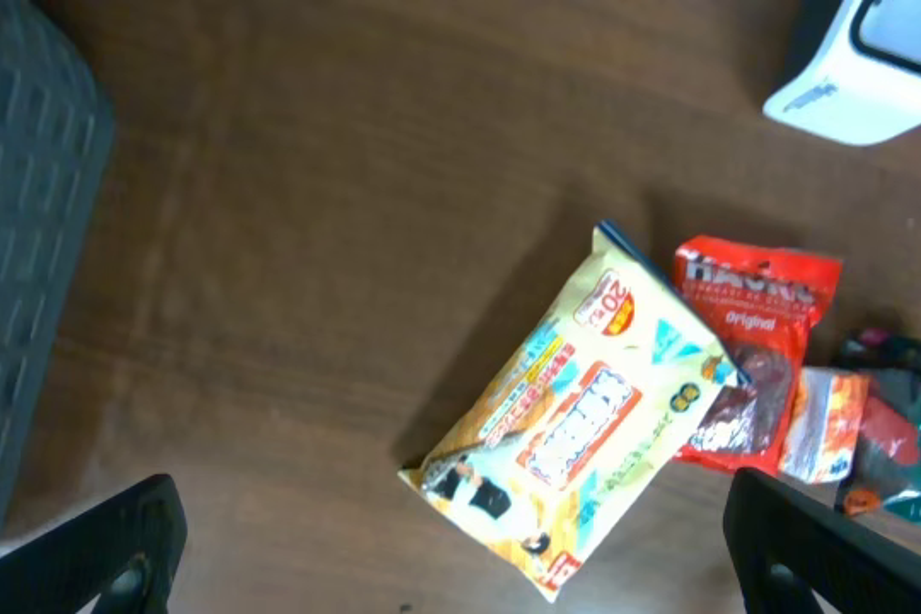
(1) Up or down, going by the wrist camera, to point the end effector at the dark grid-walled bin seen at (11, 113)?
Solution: up
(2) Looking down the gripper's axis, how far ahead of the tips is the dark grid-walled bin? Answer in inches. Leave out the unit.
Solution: 7.3
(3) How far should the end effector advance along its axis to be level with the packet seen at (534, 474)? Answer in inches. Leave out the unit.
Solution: 7.7
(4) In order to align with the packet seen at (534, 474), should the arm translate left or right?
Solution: right
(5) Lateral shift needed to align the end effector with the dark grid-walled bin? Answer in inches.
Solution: 7.8 left
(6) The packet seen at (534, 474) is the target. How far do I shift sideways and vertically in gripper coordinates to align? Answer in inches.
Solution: 1.9 right, 6.9 down
